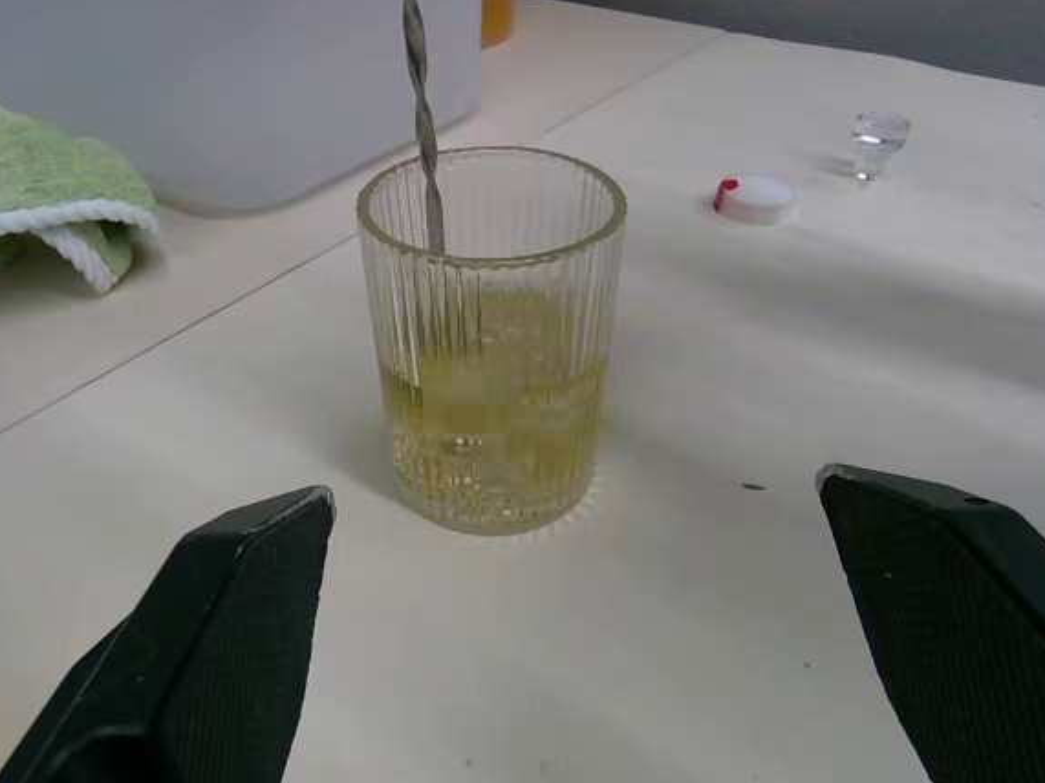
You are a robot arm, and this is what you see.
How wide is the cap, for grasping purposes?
~0.039 metres
